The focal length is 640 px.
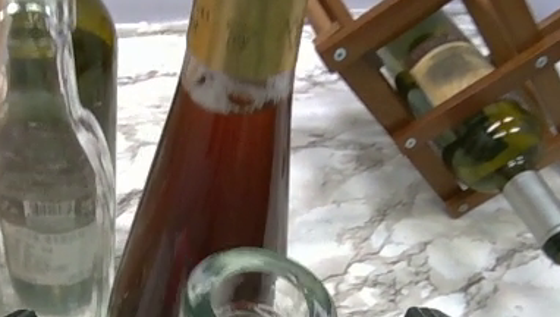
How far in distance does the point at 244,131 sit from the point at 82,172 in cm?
8.4

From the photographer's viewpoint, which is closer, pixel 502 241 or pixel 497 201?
pixel 502 241

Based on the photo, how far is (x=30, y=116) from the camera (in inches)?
8.42

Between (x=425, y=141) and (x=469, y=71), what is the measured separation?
72mm

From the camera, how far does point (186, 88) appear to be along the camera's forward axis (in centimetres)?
17.9

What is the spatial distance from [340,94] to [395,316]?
0.285 meters

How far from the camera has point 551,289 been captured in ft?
1.671

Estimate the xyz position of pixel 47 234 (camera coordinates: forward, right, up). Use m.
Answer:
(0.229, -0.086, -0.028)

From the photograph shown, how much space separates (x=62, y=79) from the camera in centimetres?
21.7

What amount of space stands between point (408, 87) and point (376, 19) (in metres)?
0.126

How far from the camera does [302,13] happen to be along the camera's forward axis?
6.64 inches

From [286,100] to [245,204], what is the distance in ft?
0.108

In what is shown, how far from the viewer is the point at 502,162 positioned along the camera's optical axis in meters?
0.484

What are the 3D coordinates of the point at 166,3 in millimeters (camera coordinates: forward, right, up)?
(725, -127, 169)

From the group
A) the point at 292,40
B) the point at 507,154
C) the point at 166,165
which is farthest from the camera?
the point at 507,154

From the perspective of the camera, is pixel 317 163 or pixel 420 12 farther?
pixel 317 163

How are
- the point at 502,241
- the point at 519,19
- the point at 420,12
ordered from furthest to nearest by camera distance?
the point at 502,241
the point at 519,19
the point at 420,12

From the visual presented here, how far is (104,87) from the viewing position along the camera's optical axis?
325 millimetres

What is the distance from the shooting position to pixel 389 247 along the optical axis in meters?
0.509

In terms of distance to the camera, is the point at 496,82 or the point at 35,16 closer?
the point at 35,16

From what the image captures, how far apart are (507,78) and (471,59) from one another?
62mm

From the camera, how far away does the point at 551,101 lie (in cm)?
50.5

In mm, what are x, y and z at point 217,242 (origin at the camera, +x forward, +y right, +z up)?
(195, -20, -26)
